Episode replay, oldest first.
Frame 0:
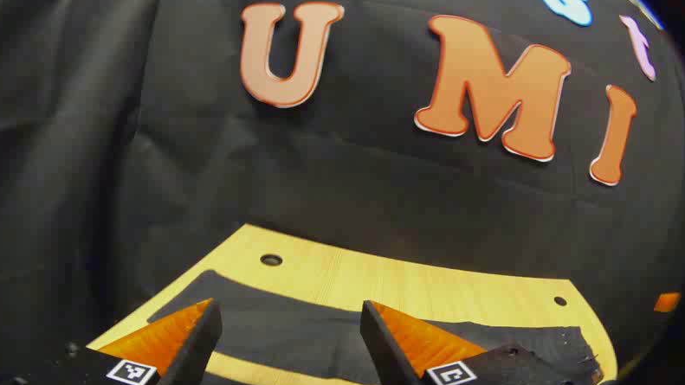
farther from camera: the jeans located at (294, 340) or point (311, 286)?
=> Point (311, 286)
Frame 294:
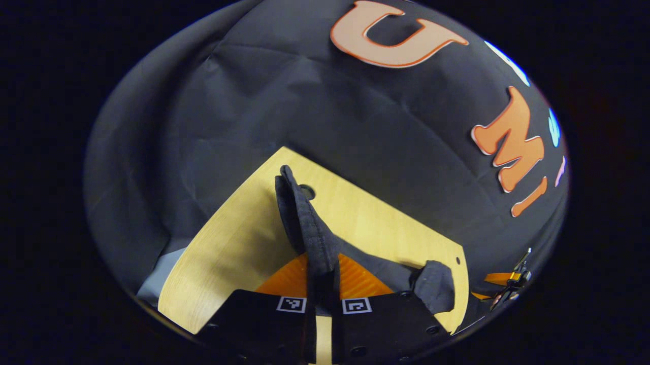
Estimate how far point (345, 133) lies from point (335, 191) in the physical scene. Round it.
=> 23cm
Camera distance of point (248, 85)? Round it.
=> 38cm
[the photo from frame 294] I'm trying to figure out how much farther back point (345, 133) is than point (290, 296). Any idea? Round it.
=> 36cm
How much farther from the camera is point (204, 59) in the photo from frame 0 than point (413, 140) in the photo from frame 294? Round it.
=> 18cm
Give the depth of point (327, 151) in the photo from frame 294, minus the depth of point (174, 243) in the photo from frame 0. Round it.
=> -24cm
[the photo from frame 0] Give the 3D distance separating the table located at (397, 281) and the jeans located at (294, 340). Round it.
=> 34cm
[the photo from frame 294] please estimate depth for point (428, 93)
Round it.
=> 26cm
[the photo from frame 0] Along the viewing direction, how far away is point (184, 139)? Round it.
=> 68cm
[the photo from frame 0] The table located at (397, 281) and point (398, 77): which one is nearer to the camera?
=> Point (398, 77)
